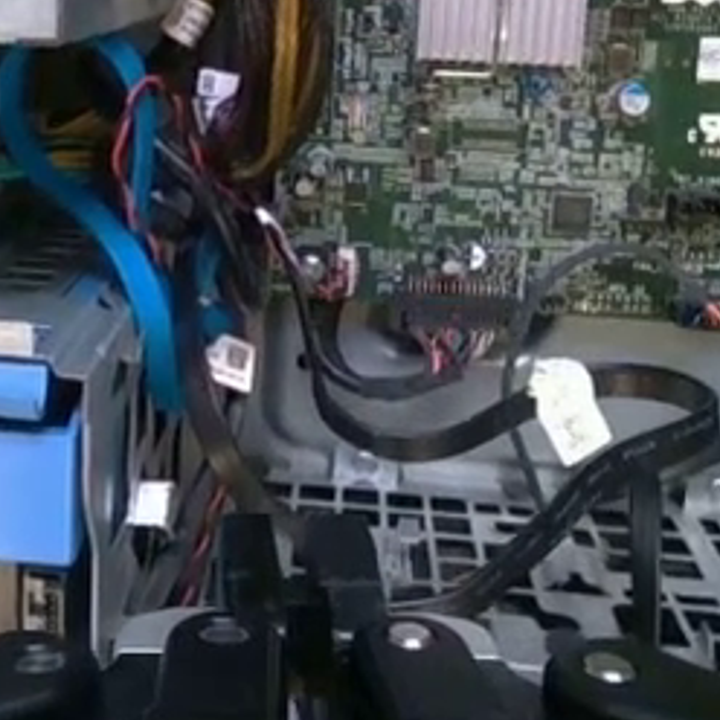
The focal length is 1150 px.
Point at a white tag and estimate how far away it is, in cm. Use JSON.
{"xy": [561, 390], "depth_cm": 23.2}
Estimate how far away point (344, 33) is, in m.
0.32
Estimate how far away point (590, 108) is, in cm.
31.2
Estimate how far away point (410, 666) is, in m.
0.11
